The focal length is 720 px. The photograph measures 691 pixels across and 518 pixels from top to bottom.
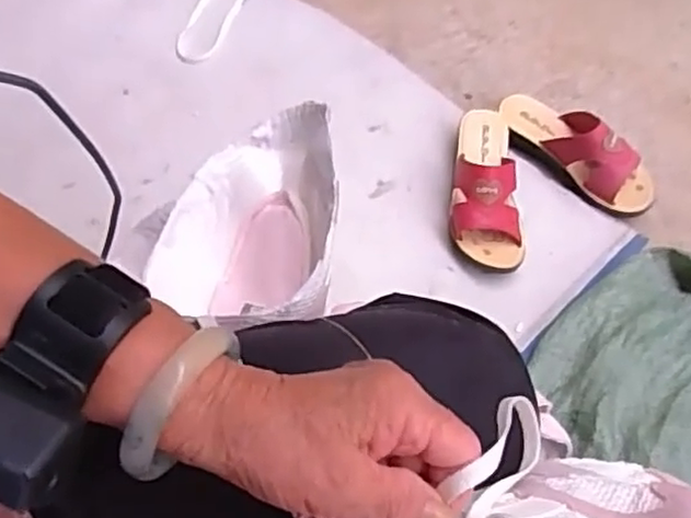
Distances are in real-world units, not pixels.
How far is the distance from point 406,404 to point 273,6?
0.961m

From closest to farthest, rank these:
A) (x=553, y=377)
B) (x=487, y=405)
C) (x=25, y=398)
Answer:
1. (x=25, y=398)
2. (x=487, y=405)
3. (x=553, y=377)

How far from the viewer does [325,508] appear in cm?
26.0

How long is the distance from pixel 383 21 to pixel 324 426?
933 mm

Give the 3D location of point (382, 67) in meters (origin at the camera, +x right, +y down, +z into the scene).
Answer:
(0.053, -0.268, 1.042)

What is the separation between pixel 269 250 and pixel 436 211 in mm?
425

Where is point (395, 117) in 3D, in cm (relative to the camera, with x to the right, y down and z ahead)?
(6.8, -19.0, 99.7)

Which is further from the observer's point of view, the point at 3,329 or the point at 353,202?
the point at 353,202

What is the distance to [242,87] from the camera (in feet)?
3.365

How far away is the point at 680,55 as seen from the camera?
108.1 centimetres

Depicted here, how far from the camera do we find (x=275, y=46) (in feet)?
3.483

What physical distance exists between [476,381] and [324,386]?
118 millimetres

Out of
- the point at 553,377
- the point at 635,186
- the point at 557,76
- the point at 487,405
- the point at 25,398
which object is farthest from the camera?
the point at 557,76

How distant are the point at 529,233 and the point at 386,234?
0.595ft

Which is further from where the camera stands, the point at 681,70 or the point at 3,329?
the point at 681,70

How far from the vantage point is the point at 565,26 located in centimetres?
110.2

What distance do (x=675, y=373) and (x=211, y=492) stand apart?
65.3 centimetres

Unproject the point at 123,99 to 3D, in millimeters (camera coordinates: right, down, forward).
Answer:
(-317, -226, 1052)

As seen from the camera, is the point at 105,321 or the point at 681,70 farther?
the point at 681,70

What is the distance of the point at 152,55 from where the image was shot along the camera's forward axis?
106.9cm

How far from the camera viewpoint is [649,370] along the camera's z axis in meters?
0.825

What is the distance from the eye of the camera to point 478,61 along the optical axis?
1.071 meters

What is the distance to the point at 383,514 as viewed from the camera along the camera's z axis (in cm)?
27.1
